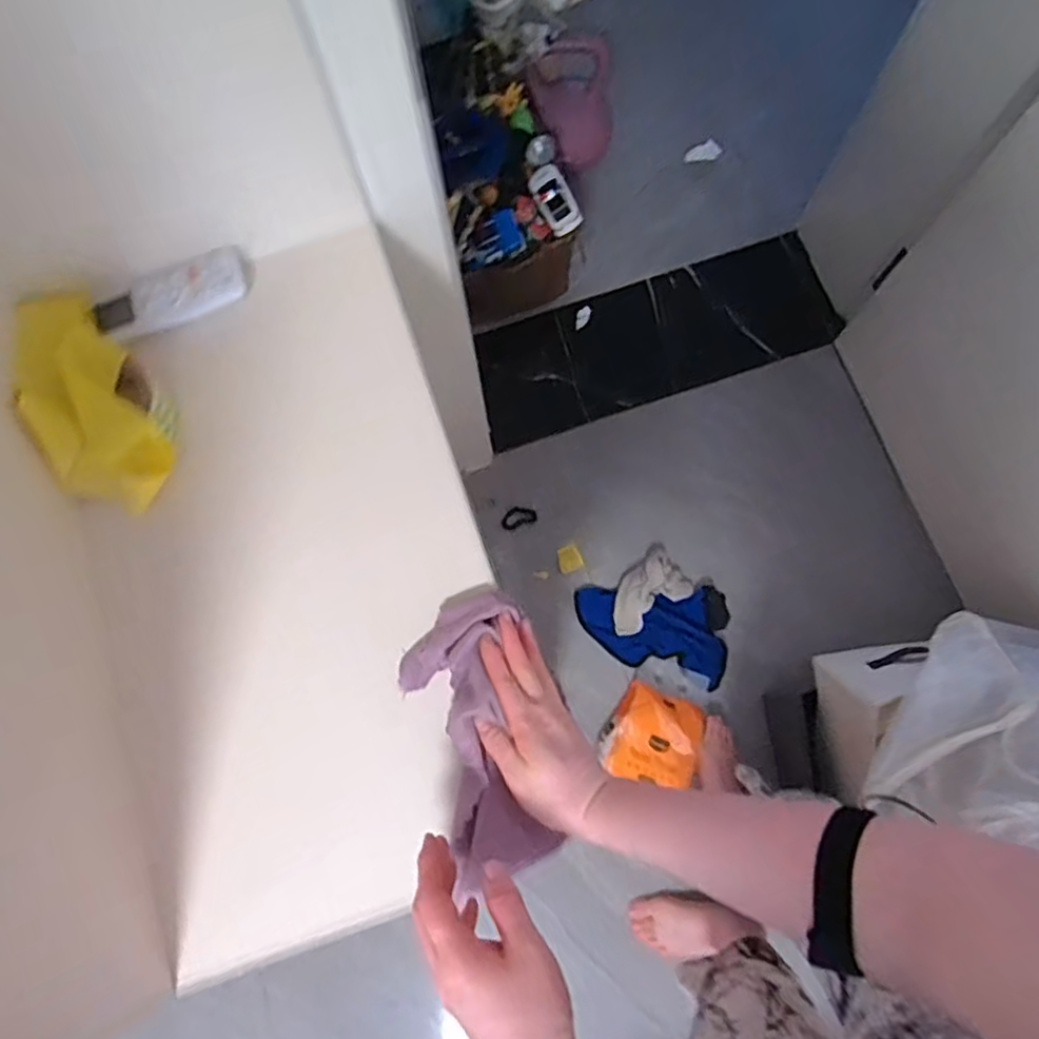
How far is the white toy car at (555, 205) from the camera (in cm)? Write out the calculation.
Endpoints: (538, 168), (572, 233)
Real size ≈ 14.1 cm
Size in pixels = √((572 − 538)² + (233 − 168)²) = 73 px
Focal length ≈ 680 px
Distance = focal length × real size ÷ size in pixels = 680 × 14.1 ÷ 73 = 131.3 cm
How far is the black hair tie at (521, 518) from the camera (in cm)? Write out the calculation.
Endpoints: (500, 525), (537, 512)
Real size ≈ 7.9 cm
Size in pixels = √((537 − 500)² + (525 − 512)²) = 39 px
Distance = focal length × real size ÷ size in pixels = 680 × 7.9 ÷ 39 = 137.7 cm
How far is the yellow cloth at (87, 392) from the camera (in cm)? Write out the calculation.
Endpoints: (22, 302), (144, 511)
Real size ≈ 20.3 cm
Size in pixels = √((144 − 22)² + (511 − 302)²) = 242 px
Distance = focal length × real size ÷ size in pixels = 680 × 20.3 ÷ 242 = 57.0 cm
